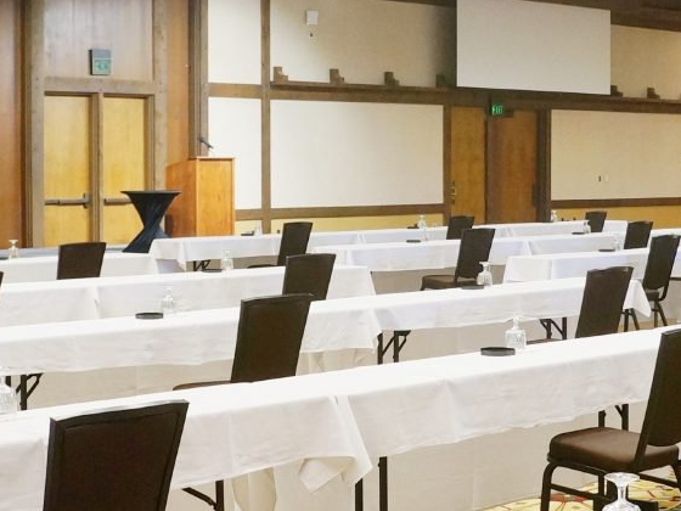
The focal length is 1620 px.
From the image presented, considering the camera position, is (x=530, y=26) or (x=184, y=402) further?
(x=530, y=26)

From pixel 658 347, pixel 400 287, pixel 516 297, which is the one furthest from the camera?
pixel 400 287

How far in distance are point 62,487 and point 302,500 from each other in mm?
2378

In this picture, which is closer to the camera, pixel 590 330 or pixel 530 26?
pixel 590 330

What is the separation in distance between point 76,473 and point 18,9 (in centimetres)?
1317

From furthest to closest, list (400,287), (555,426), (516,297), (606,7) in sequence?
(606,7) → (400,287) → (516,297) → (555,426)

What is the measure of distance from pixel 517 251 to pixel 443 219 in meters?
6.64

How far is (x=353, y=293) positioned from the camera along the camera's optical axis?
1084 cm

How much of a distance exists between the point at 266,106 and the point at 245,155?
0.64m

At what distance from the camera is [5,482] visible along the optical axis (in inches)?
178

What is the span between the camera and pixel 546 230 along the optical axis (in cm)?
1560

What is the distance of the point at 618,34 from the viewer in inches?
882

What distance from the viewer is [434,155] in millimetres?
20082

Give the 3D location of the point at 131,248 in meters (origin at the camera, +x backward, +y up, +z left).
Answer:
(-13.93, 0.06, 1.75)

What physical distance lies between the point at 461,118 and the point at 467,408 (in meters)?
15.1

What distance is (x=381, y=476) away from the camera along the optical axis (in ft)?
19.0

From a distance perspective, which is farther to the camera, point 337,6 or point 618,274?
point 337,6

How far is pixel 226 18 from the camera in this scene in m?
17.9

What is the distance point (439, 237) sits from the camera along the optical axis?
14918 mm

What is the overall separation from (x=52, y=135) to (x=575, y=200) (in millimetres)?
8033

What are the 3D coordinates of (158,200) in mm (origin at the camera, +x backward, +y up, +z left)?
(-14377, 486, 1577)

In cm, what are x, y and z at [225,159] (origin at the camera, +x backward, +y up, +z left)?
(-1661, 97, 115)

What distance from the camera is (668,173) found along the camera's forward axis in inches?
928
